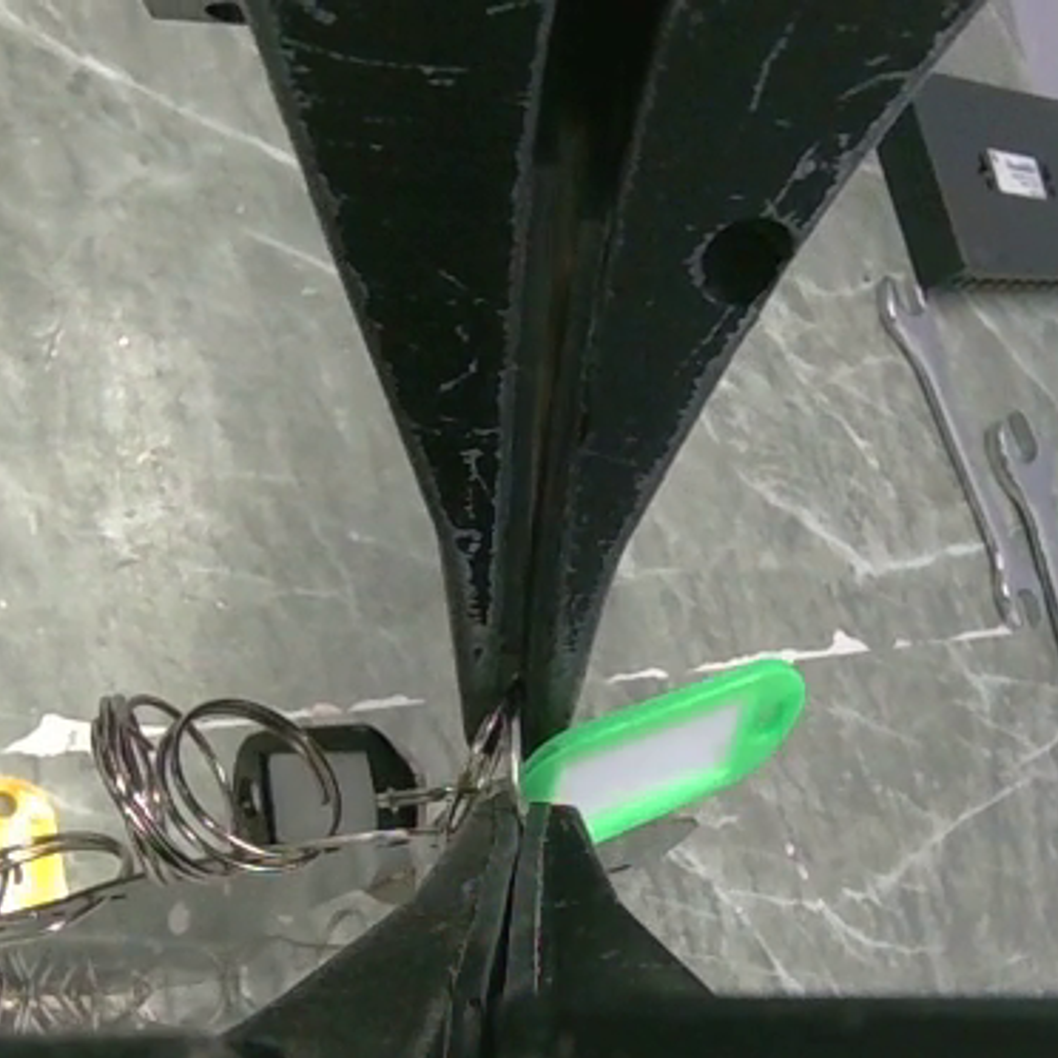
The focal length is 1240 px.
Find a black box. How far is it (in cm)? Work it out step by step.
Position in the image: (985, 172)
Edges: (957, 80), (1020, 286)
Apparent size = √((1020 - 957)² + (286 - 80)²) = 215 px
True size ≈ 10.6 cm
Distance from the camera = focal length × true size / apparent size = 1240 × 10.6 / 215 = 61.1 cm
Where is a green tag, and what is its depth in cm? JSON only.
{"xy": [675, 746], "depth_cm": 16.8}
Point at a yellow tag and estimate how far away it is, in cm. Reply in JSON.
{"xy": [7, 817], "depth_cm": 28.1}
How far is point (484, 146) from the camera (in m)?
0.09
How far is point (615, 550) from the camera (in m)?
0.13
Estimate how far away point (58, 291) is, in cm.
31.6
